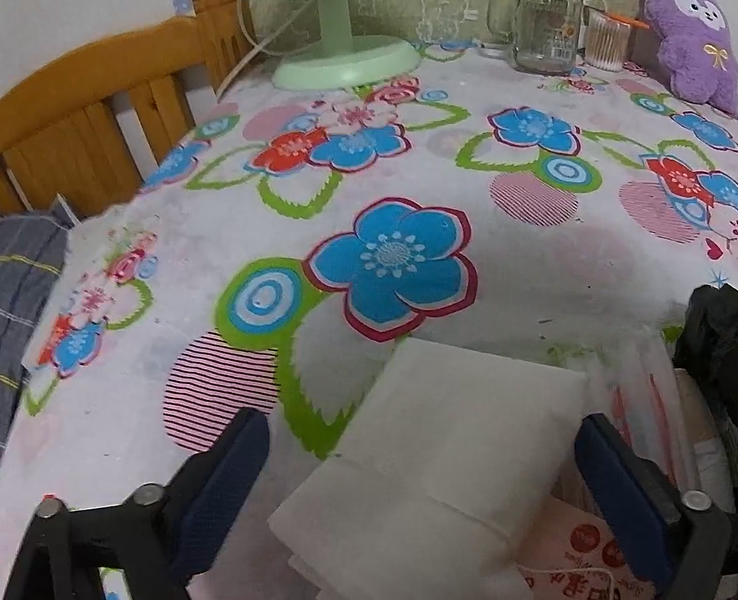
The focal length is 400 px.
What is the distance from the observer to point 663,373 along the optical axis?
10.7 cm

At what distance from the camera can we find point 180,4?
425mm

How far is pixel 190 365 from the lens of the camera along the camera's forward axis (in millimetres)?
169

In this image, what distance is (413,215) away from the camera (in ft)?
0.71

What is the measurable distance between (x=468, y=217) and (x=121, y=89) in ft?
2.05

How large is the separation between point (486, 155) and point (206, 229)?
0.617 ft

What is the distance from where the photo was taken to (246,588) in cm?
10.7

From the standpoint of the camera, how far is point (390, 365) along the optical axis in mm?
138

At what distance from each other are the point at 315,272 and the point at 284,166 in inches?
4.48

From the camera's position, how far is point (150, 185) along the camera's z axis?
28.8cm

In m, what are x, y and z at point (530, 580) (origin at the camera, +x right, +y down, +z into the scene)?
(0.041, 0.077, 0.083)

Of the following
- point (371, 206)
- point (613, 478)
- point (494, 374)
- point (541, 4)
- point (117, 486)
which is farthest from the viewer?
point (541, 4)

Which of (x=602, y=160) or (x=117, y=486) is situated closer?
(x=117, y=486)

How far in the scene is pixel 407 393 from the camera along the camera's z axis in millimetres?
121

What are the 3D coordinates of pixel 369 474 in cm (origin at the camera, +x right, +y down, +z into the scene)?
(-0.1, 4.8, 10.4)

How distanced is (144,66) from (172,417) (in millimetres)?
578

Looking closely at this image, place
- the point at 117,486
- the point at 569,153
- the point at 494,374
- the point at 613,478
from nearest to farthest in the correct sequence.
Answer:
the point at 613,478 < the point at 494,374 < the point at 117,486 < the point at 569,153

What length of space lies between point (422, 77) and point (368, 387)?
34.4cm

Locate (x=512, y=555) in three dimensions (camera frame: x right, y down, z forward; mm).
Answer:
(33, 64, 80)

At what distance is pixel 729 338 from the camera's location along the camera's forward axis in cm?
9.7

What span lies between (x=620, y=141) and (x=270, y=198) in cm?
26.9

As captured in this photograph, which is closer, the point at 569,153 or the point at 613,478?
the point at 613,478

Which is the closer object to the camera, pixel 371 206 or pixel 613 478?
pixel 613 478
